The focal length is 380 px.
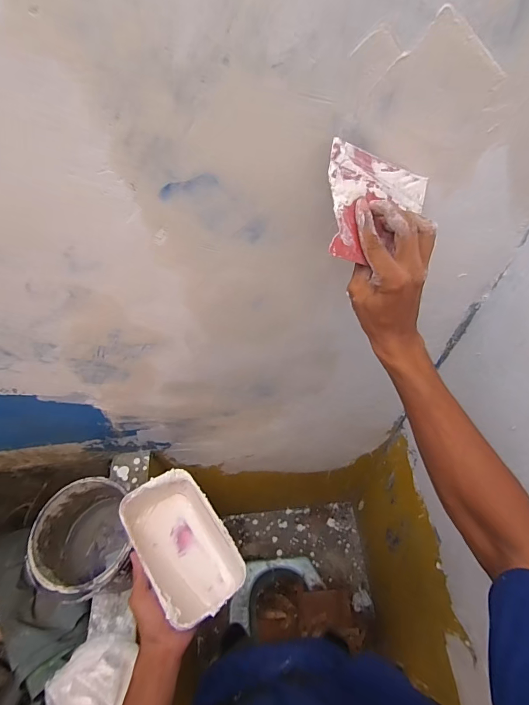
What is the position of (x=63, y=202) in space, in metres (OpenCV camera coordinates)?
(-0.211, -0.158, 0.399)

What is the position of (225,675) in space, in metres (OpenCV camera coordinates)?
(-0.058, 0.487, 0.570)

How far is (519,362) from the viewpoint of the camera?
1.698 feet

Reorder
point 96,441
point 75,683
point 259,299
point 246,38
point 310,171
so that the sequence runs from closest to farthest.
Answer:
point 246,38 < point 310,171 < point 259,299 < point 75,683 < point 96,441

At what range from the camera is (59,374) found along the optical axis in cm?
63.1

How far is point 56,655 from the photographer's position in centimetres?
90.6

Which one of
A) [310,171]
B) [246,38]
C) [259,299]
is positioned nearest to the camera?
[246,38]

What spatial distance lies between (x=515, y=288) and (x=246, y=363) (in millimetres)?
425

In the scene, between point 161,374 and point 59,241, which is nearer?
point 59,241

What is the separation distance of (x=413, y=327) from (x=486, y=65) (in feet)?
0.77

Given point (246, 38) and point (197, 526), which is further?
point (197, 526)

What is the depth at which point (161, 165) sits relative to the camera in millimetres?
372

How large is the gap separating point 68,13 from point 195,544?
0.61 metres

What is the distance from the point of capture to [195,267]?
0.48 meters

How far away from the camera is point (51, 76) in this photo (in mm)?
311

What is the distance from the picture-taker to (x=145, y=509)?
1.918 feet

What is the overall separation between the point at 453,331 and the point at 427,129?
1.198 ft

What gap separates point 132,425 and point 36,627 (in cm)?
59.8

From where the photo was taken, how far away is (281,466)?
110.0 cm

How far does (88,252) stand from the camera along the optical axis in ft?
1.48

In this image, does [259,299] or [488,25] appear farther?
[259,299]

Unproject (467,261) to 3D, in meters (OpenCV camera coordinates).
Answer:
(0.277, -0.124, 0.515)

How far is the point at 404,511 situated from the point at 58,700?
2.748 ft
